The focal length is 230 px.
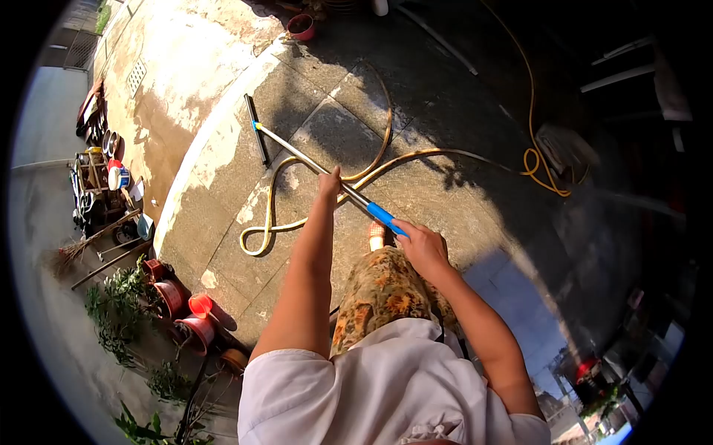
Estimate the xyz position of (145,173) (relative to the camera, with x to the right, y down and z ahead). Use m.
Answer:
(-2.196, -0.382, 1.568)

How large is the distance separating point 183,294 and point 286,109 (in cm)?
176.8

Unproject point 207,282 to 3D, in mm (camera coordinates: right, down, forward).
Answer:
(-1218, 584, 1496)

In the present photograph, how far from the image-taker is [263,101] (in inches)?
48.22

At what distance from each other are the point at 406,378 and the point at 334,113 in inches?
49.17

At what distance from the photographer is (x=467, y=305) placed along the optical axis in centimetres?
33.7

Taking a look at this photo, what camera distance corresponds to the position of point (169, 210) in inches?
58.20

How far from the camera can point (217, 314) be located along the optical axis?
1.562m

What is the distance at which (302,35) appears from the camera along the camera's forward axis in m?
0.996

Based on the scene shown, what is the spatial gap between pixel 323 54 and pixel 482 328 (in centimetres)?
146.9

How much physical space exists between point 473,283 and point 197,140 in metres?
2.243

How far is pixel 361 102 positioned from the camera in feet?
3.839

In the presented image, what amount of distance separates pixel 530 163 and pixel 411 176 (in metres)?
0.803

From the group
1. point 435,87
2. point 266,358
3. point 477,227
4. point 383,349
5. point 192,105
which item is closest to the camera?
point 266,358

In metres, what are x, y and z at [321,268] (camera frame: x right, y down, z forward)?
(-0.065, 0.105, 0.402)

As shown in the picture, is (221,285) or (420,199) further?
(221,285)

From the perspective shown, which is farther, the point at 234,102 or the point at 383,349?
the point at 234,102

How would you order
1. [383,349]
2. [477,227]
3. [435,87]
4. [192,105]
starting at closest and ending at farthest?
[383,349] → [435,87] → [477,227] → [192,105]

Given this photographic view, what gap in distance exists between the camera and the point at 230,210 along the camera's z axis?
1391 mm

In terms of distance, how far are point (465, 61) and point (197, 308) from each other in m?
2.603

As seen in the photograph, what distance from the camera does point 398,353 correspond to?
0.266 meters

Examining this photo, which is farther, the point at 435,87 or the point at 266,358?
the point at 435,87

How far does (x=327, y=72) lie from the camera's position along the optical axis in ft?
3.800
